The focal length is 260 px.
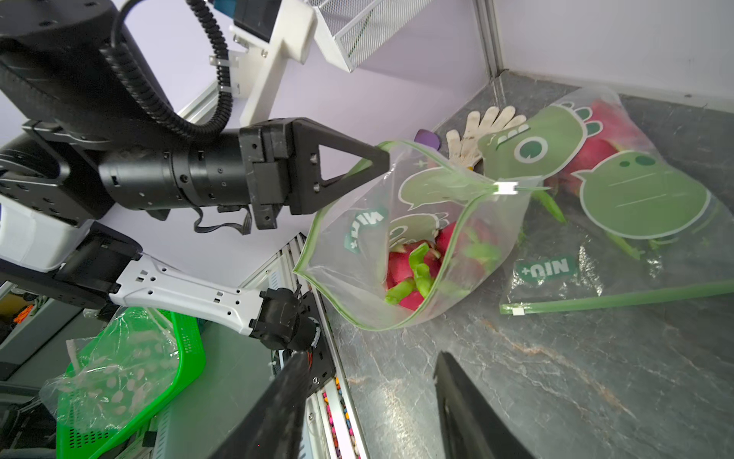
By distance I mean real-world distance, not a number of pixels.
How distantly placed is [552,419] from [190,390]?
765 mm

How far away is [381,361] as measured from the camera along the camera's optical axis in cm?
43.8

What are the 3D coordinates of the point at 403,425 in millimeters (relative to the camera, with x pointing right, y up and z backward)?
(49, -272, -371)

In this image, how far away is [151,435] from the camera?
62.6 cm

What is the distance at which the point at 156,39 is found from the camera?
459 mm

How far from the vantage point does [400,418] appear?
378mm

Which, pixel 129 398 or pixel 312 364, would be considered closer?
pixel 312 364

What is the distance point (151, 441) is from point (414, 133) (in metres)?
0.98

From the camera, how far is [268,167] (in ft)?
0.53

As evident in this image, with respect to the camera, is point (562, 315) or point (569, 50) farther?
point (569, 50)

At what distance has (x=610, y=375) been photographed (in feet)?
0.96

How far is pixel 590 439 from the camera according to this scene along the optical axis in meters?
0.28

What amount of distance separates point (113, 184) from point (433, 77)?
0.71m

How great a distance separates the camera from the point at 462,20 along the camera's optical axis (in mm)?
643

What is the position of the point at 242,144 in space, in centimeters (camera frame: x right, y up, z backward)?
(-7.7, 4.5, -15.6)

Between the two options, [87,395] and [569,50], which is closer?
[569,50]

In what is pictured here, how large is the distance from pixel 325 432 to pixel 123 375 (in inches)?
23.57
